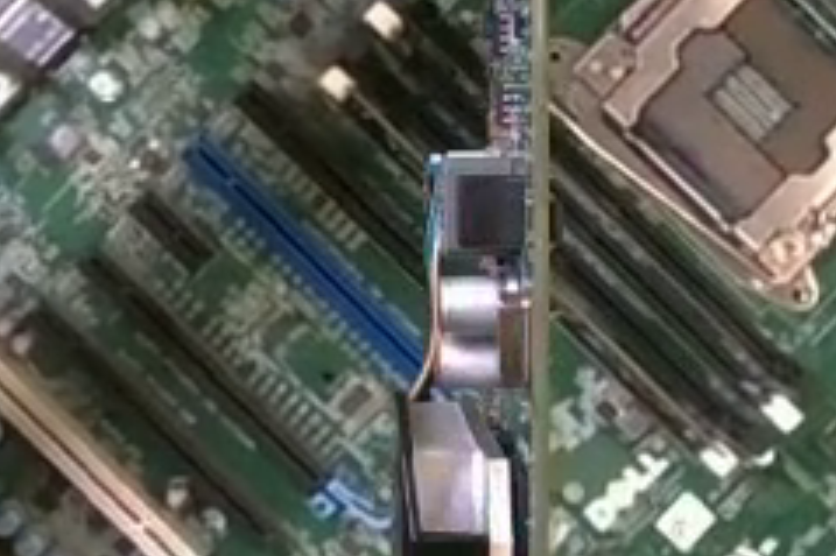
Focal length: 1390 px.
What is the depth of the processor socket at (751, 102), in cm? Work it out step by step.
Actual span ≈ 6.7 cm
Opposite edges: (654, 200), (827, 27)
Span in pixels = √((827 − 654)² + (200 − 27)²) = 245 px
Depth = focal length × actual span ÷ span in pixels = 1390 × 6.7 ÷ 245 = 38.0 cm
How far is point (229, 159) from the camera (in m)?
0.376
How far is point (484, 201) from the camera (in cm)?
16.2
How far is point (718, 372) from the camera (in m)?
0.375
